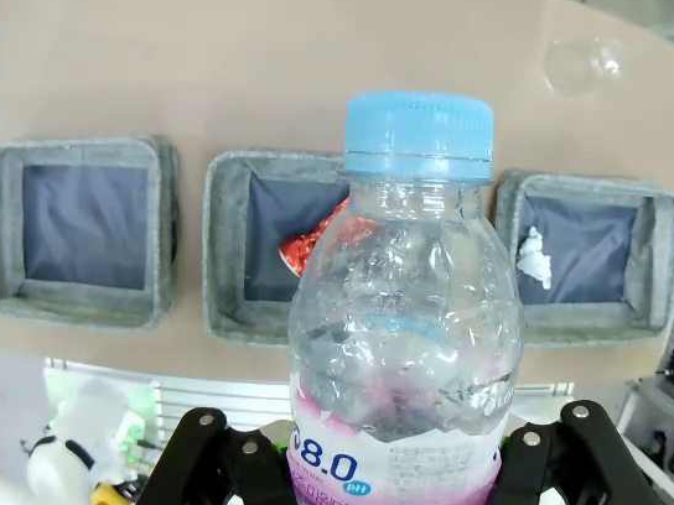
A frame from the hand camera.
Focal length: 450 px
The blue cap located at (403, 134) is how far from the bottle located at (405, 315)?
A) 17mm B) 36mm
B)
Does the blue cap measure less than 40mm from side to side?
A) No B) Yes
B)
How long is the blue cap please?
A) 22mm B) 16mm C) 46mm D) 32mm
D)
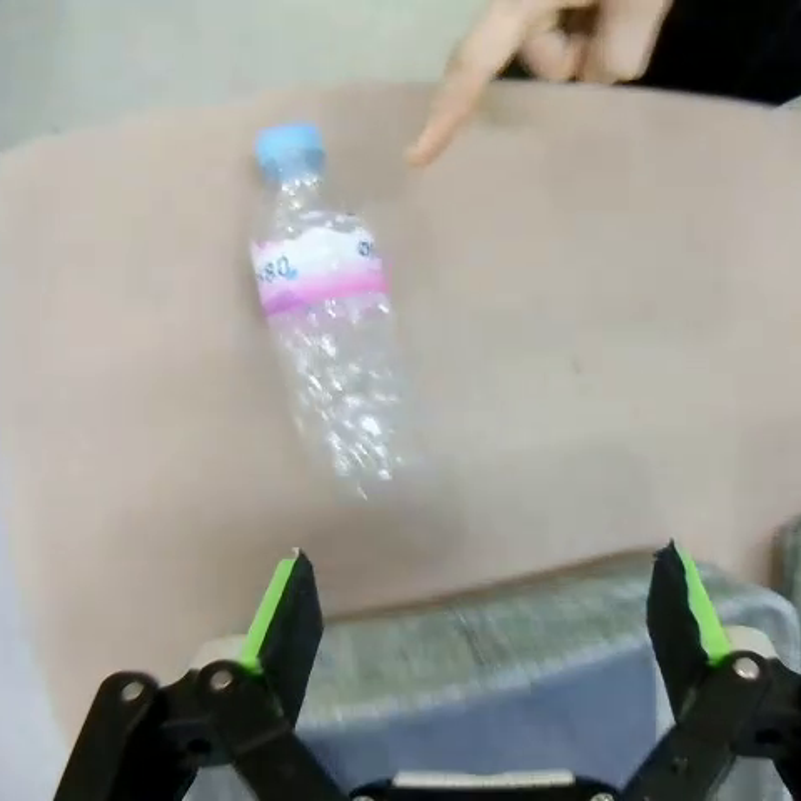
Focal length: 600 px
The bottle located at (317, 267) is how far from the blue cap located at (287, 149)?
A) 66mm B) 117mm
A)
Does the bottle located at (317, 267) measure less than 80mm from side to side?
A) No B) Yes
B)
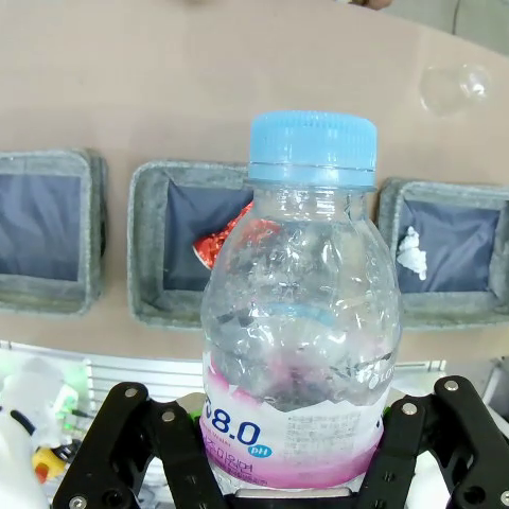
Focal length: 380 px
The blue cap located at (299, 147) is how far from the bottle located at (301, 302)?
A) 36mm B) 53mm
A)
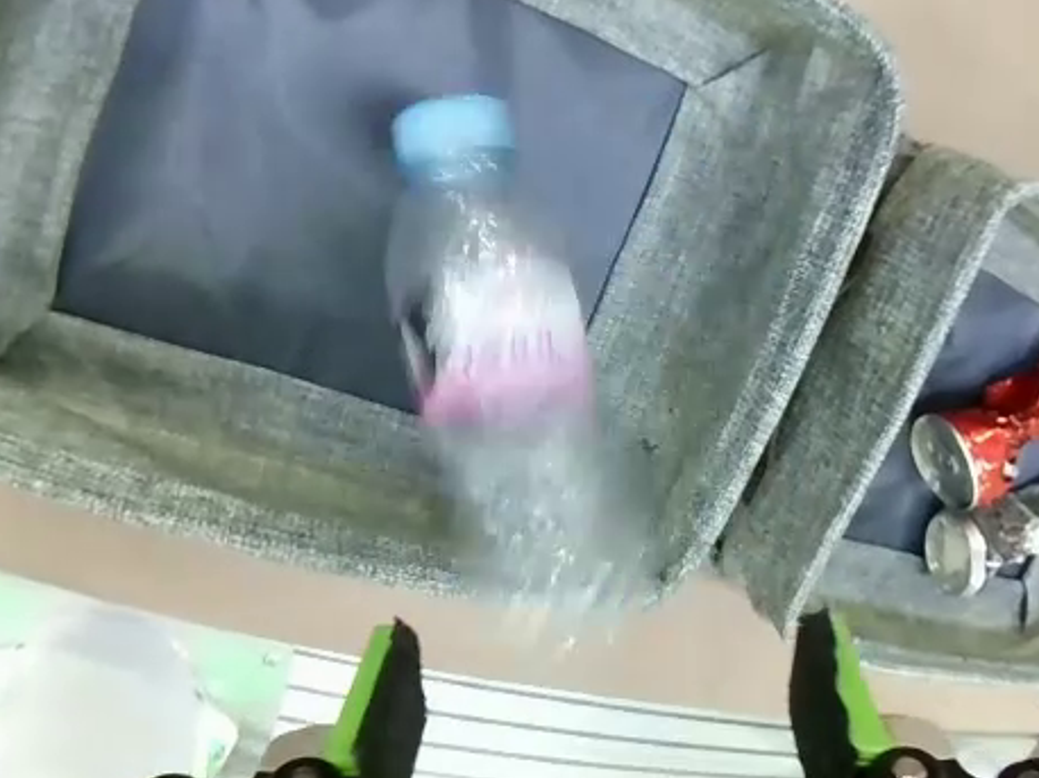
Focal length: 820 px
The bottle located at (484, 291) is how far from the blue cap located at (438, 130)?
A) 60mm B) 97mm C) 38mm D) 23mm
A)
